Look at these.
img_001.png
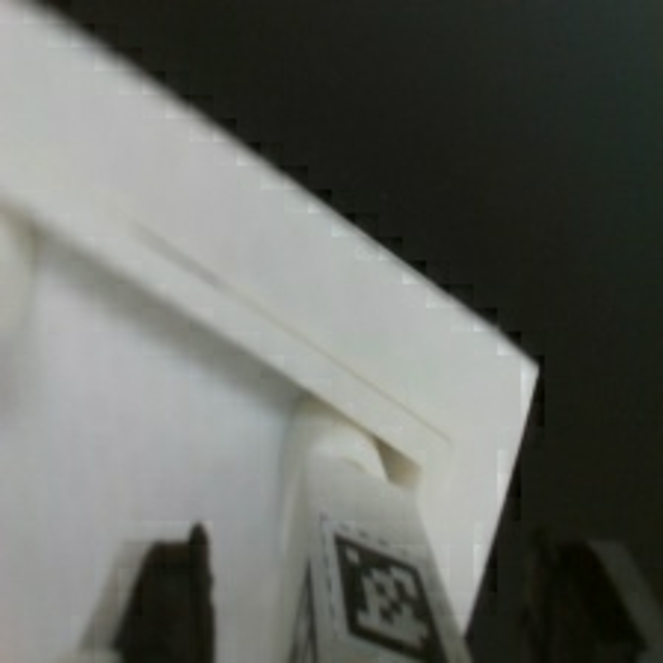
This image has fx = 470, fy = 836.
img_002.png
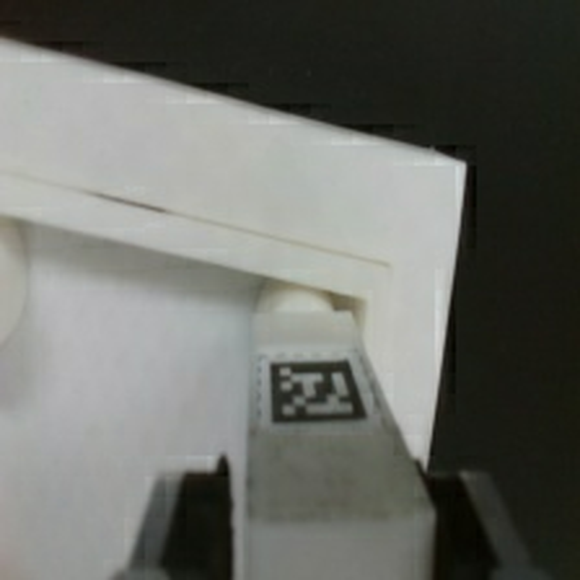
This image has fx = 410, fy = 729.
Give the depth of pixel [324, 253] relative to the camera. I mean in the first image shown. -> 12.4 centimetres
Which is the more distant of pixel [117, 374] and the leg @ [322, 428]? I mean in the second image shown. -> pixel [117, 374]
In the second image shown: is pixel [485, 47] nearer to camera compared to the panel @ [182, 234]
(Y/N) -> N
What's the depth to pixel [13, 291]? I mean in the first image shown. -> 13.9 centimetres
